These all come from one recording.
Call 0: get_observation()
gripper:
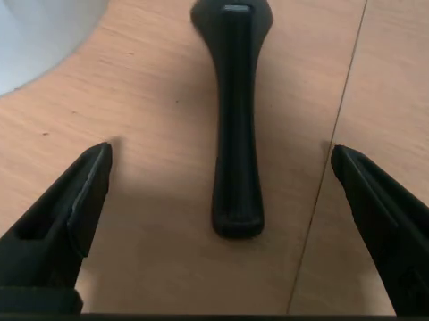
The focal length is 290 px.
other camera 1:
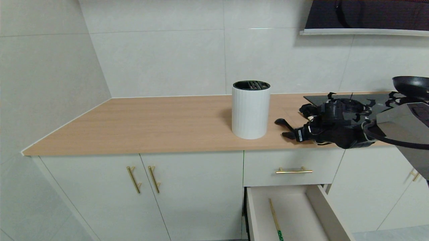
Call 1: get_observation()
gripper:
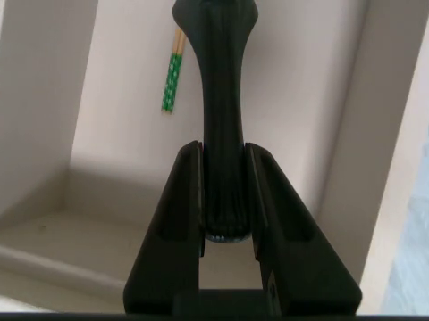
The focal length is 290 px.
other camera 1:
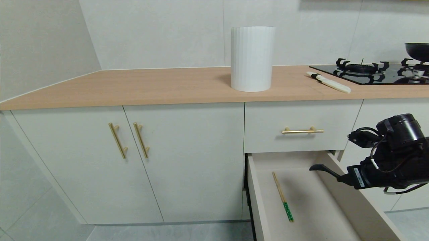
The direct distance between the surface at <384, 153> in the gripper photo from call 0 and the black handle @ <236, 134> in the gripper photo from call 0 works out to 0.08 m.
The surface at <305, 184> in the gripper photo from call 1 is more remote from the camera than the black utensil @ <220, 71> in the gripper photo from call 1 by 0.22 m.
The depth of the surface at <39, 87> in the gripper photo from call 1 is 0.30 m.
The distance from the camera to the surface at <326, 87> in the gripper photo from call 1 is 0.34 m.
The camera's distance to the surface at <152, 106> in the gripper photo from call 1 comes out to 0.37 m.
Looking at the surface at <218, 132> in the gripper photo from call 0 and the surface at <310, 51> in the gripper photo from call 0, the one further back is the surface at <310, 51> in the gripper photo from call 0.
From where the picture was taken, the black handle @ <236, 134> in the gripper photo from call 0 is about 0.13 m away.
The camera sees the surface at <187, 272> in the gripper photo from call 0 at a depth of 0.13 m.
